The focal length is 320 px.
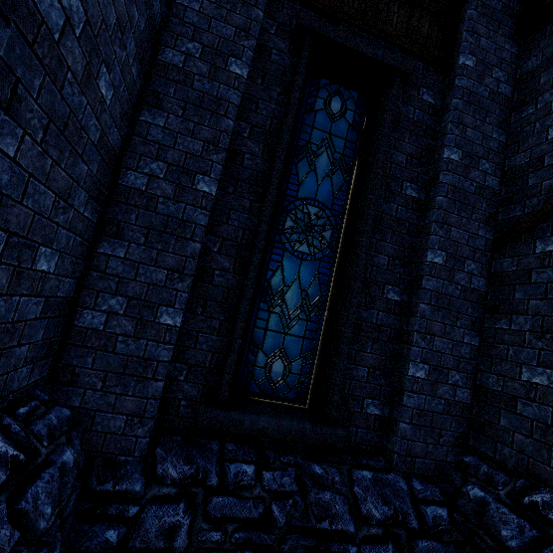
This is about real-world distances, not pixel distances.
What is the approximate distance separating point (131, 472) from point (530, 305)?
15.7 feet

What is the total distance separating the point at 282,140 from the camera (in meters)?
3.97

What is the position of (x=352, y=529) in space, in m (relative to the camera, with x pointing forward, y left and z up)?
(3.27, -0.78, -2.59)

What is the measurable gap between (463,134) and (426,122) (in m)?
0.55

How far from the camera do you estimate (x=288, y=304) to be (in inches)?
167

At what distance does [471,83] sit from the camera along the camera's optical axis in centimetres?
457

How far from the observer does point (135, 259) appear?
10.8 feet

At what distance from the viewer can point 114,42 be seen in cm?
265

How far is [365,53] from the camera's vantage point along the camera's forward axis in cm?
433

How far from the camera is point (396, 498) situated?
3.57m

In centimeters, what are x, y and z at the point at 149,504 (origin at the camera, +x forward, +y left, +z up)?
(298, 118, -213)

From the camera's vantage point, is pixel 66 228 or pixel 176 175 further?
pixel 176 175

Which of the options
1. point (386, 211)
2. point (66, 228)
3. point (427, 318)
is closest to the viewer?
point (66, 228)

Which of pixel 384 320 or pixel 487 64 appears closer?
pixel 384 320

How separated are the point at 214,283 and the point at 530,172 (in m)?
4.45

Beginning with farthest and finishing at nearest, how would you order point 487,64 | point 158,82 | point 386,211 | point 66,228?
point 487,64
point 386,211
point 158,82
point 66,228

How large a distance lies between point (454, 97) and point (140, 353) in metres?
5.29

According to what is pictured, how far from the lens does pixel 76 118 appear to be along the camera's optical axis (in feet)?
7.76

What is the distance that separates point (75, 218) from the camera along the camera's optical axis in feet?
9.15

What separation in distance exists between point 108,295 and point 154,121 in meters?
1.92

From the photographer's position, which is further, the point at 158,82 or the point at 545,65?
the point at 545,65

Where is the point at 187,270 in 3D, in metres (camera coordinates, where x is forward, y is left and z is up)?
(3.40, 0.95, 0.07)

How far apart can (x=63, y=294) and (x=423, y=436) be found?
14.1 feet
